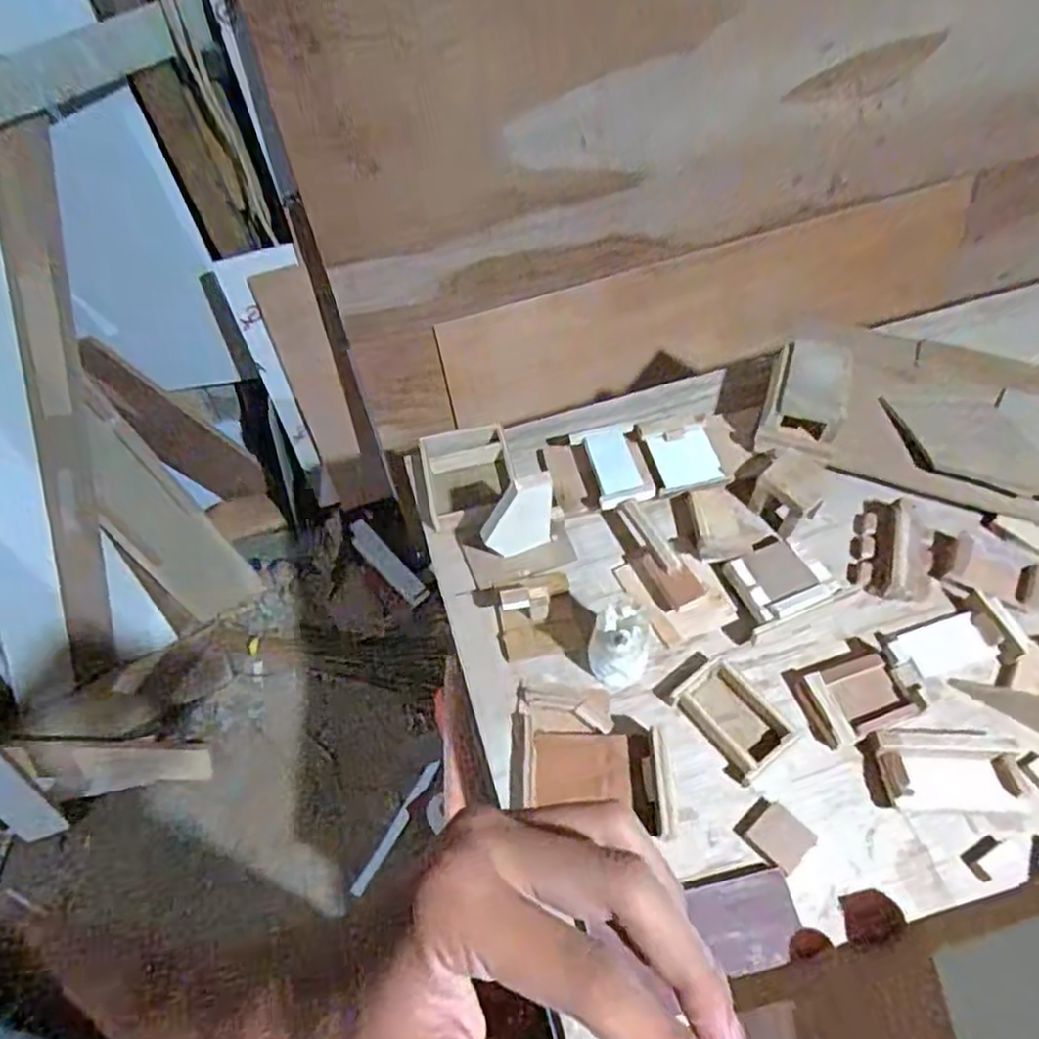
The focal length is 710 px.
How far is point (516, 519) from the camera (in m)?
0.837
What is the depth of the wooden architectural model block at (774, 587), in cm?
82.2
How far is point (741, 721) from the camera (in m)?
0.747
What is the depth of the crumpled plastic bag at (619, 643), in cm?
76.8
